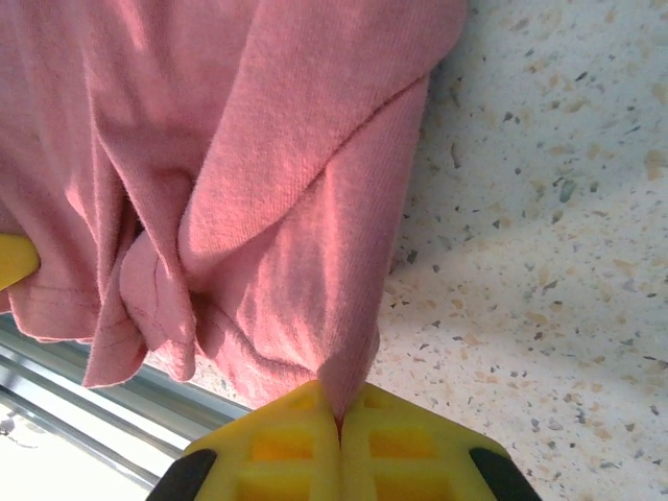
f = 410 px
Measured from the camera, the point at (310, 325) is 9 centimeters away.
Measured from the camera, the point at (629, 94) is 8 centimeters away.
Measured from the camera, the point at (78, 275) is 18 centimeters away.
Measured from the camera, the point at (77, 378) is 23 centimeters away.
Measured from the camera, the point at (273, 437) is 7 centimeters away.
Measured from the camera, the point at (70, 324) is 18 centimeters away.
